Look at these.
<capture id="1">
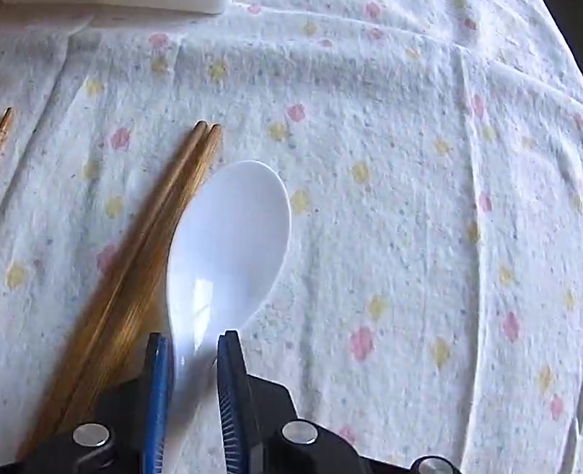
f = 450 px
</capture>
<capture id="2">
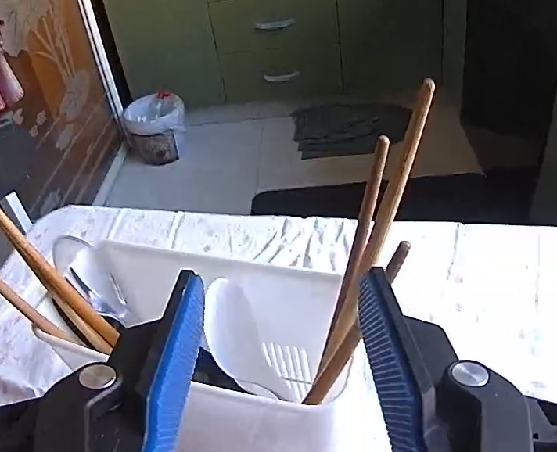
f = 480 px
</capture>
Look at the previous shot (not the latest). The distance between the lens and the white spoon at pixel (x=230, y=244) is 5 inches.
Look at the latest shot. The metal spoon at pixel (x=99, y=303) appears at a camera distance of 9 inches.
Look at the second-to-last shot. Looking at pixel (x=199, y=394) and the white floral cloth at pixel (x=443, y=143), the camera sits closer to pixel (x=199, y=394).
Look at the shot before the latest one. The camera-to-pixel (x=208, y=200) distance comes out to 5 inches.
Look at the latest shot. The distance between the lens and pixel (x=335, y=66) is 70 inches.
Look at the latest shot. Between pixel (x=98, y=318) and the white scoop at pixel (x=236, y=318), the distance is 3 inches.
